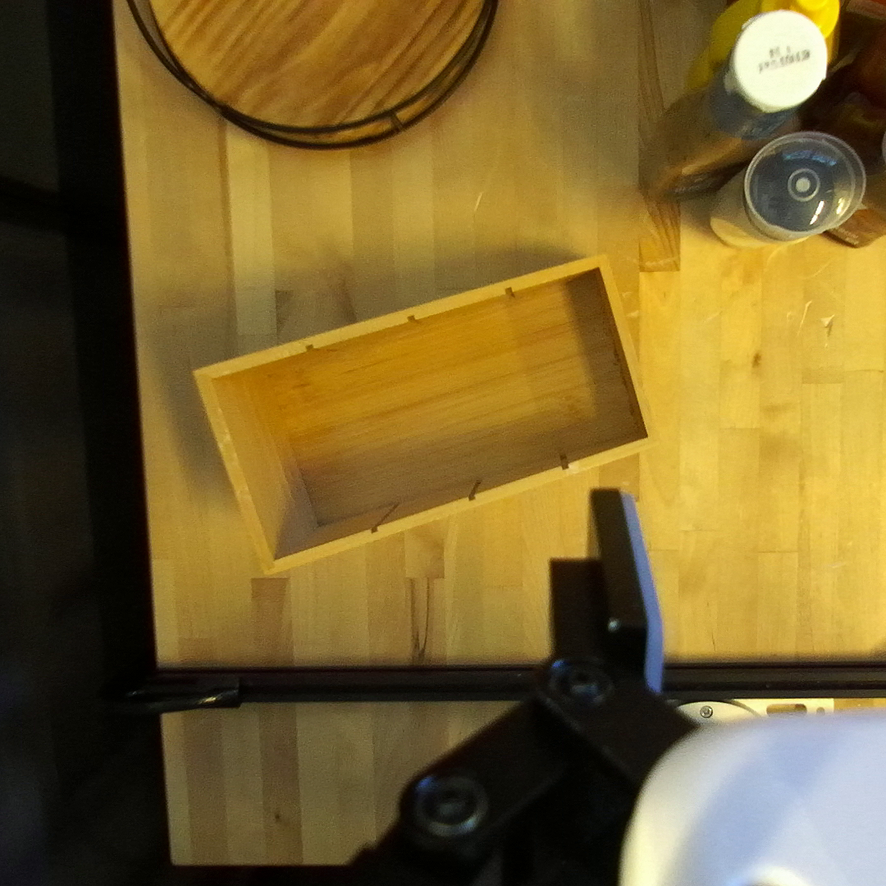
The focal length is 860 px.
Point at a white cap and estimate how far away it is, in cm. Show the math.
Position in the image: (780, 47)
Endpoints: (731, 72), (826, 48)
Size in the image = √((826 − 731)² + (72 − 48)²) = 98 px
Actual size ≈ 4.1 cm
Depth = focal length × actual size / size in the image = 860 × 4.1 / 98 = 36.0 cm
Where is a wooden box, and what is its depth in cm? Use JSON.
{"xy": [425, 410], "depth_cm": 60.2}
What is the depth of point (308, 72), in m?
0.560
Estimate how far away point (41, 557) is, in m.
0.729
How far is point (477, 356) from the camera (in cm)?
59.6
